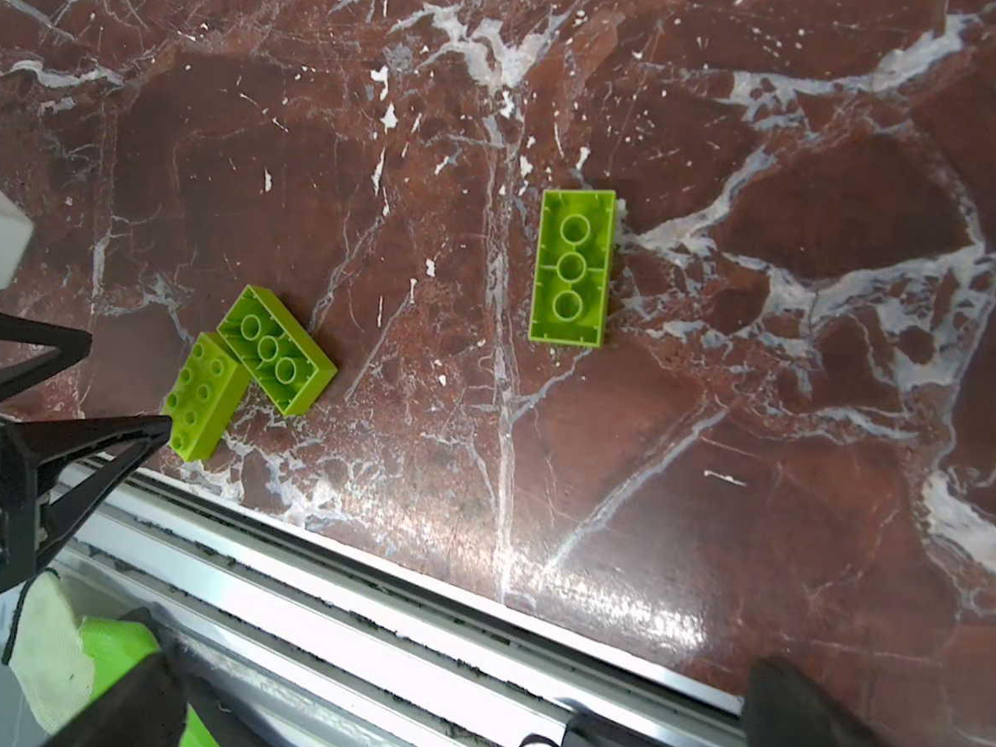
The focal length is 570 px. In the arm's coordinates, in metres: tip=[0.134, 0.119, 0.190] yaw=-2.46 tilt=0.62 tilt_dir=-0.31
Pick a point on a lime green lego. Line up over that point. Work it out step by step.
Lime green lego: pixel (581, 212)
Spot straight below the gripper: (594, 485)
Offset right in the image: about -0.002 m
Offset up in the image: about 0.117 m
Image right, in the arm's axes = (cos(yaw), sin(yaw)) = (cos(-2.46), sin(-2.46)) = (-0.777, -0.630)
Image up, in the arm's axes = (-sin(yaw), cos(yaw)) = (0.630, -0.777)
Move = offset right * image right + offset up * image up = -0.002 * (-0.777, -0.630) + 0.117 * (0.630, -0.777) = (0.075, -0.090) m
Goal = tip + move = (0.134, 0.119) + (0.075, -0.090) = (0.209, 0.029) m
Length of the move = sqrt(0.075^2 + (-0.090)^2) = 0.117 m
Lined up before moving (within 0.02 m)? 0.117 >= 0.02, so no
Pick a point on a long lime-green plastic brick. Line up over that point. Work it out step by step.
Long lime-green plastic brick: pixel (209, 387)
Spot straight below the gripper: (594, 485)
Offset right in the image: about -0.208 m
Offset up in the image: about 0.044 m
Image right, in the arm's axes = (cos(yaw), sin(yaw)) = (cos(-2.46), sin(-2.46)) = (-0.777, -0.630)
Image up, in the arm's axes = (-sin(yaw), cos(yaw)) = (0.630, -0.777)
Move = offset right * image right + offset up * image up = -0.208 * (-0.777, -0.630) + 0.044 * (0.630, -0.777) = (0.189, 0.097) m
Goal = tip + move = (0.134, 0.119) + (0.189, 0.097) = (0.323, 0.216) m
Length of the move = sqrt(0.189^2 + 0.097^2) = 0.212 m
Lined up before moving (within 0.02 m)? 0.212 >= 0.02, so no
